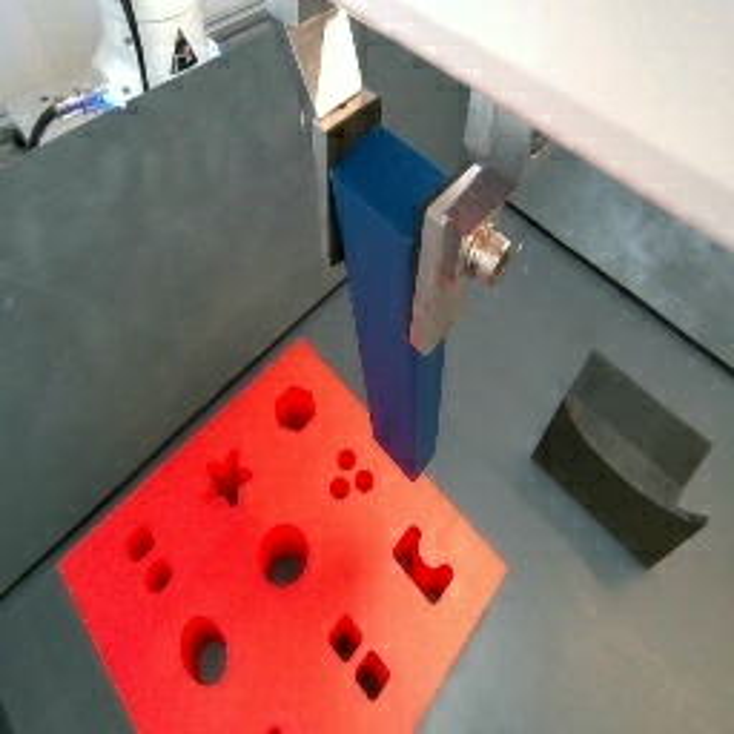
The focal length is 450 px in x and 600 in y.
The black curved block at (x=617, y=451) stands 6.2 centimetres high.
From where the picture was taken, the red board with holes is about 35.7 centimetres away.
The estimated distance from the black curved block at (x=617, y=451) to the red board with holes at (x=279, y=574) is 32.8 centimetres.
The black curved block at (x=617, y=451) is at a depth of 43.0 centimetres.
